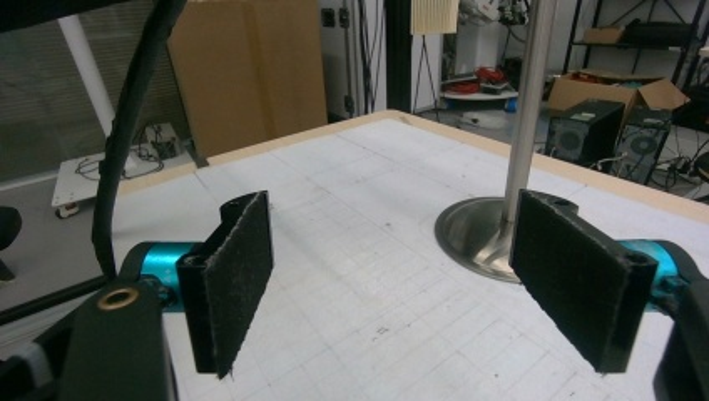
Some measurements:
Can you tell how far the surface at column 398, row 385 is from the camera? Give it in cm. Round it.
24

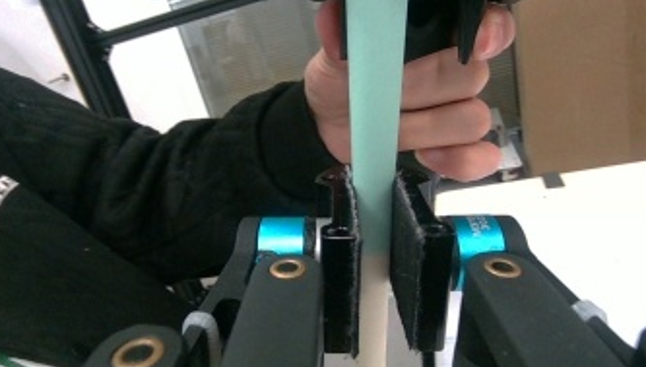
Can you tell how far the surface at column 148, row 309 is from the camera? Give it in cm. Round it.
35

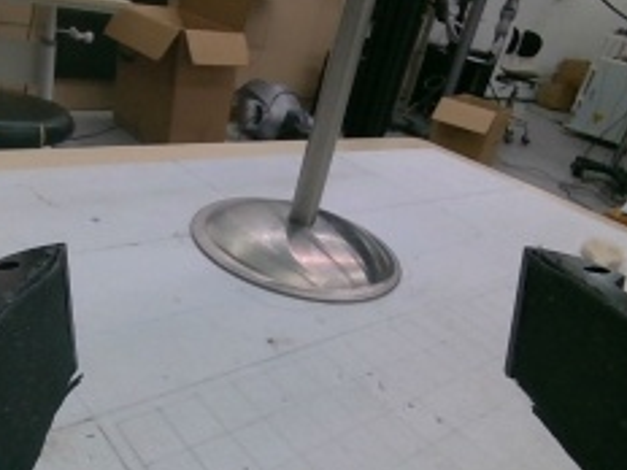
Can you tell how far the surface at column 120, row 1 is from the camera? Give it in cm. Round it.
154

